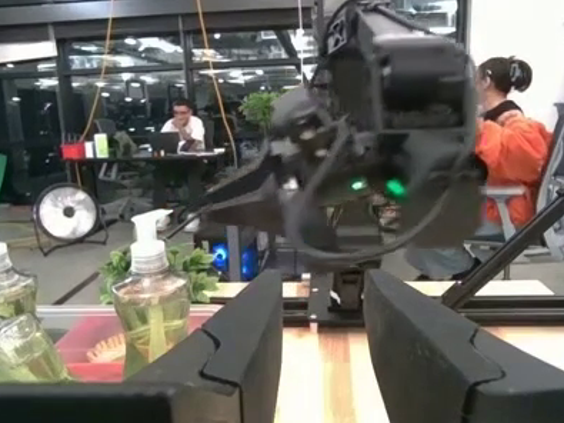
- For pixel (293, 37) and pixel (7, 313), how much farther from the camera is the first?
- 13.8 ft
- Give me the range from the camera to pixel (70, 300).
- 10.2 ft
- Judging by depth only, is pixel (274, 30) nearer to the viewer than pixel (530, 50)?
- no
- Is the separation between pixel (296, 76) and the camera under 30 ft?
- yes
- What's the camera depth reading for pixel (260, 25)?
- 14.9 ft
